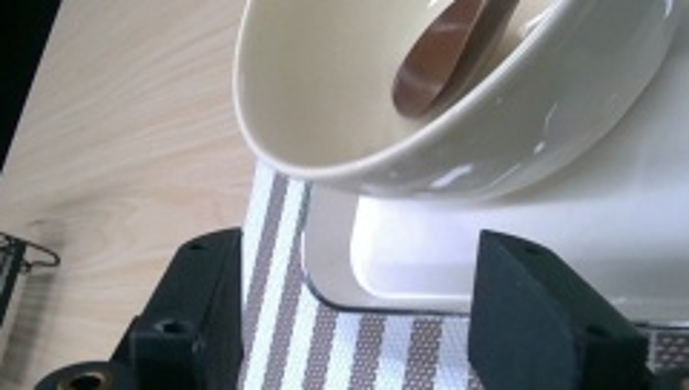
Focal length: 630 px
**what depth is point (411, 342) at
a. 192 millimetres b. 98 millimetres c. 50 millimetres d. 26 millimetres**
a

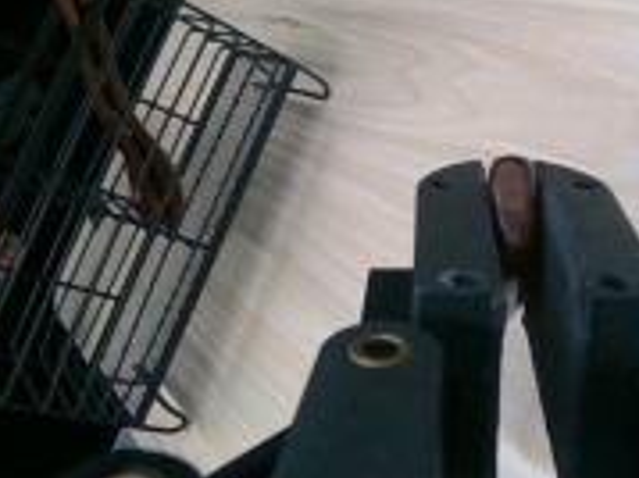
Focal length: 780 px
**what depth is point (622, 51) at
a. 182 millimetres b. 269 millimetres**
b

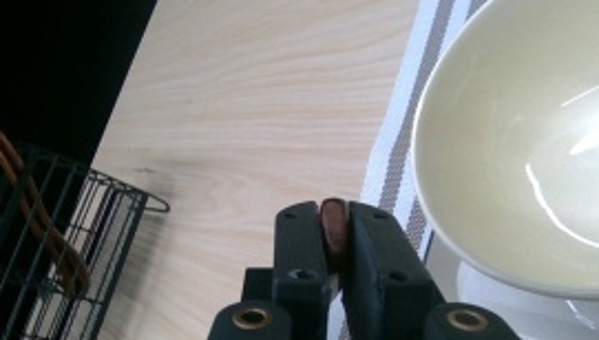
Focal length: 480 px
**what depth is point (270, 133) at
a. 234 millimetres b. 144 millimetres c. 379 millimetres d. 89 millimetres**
c

